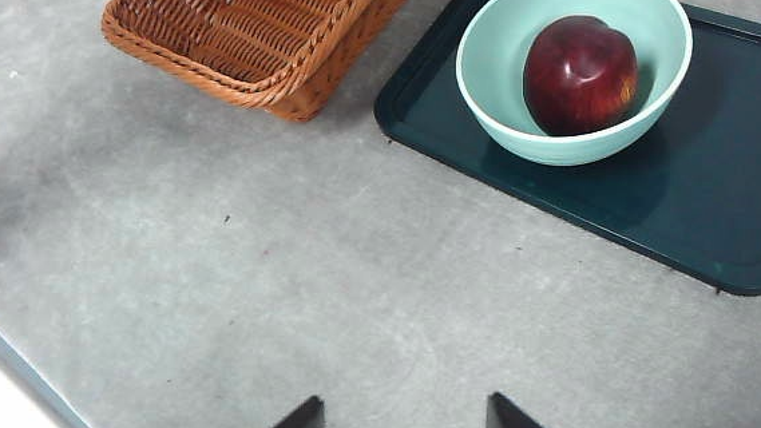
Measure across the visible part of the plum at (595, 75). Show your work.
Real span ≈ 6.0 cm
Edges: (523, 75), (638, 75)
Span in pixels = 638 − 523 = 115 px
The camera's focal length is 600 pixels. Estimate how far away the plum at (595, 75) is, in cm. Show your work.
Depth = focal length × real span / span in pixels = 600 × 6.0 / 115 = 31.3 cm
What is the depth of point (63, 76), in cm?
51.8
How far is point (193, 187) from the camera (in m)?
0.427
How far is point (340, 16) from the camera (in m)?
0.377
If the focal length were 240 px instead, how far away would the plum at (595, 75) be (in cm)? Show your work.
Depth = focal length × real span / span in pixels = 240 × 6.0 / 115 = 12.5 cm
